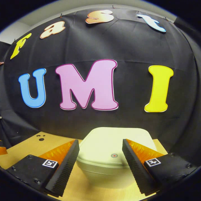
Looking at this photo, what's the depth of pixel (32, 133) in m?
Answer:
approximately 0.661 m
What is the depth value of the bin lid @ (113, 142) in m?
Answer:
approximately 0.219 m
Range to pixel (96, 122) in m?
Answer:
approximately 0.525 m
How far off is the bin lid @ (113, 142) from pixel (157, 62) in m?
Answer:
approximately 0.458 m
